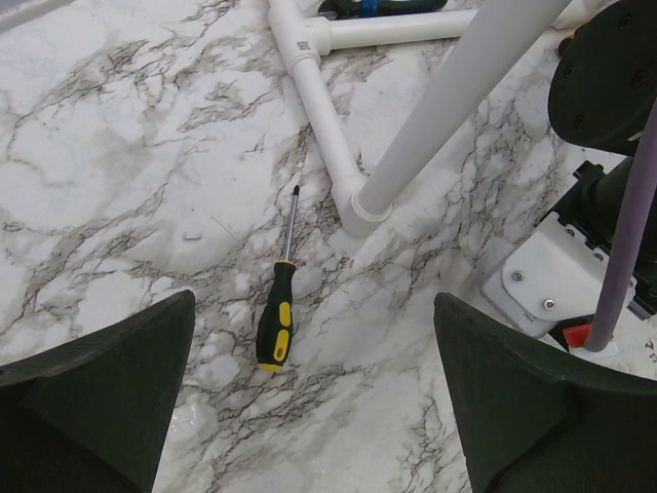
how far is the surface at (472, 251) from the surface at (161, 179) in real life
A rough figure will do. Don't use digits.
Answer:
Twenty-eight centimetres.
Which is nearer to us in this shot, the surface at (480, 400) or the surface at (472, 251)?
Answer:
The surface at (480, 400).
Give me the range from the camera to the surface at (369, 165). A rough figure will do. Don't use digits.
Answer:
Thirty-eight centimetres.
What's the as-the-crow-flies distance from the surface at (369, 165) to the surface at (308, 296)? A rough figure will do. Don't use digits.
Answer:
Fourteen centimetres.
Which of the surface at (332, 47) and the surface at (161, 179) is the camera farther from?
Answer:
The surface at (332, 47).
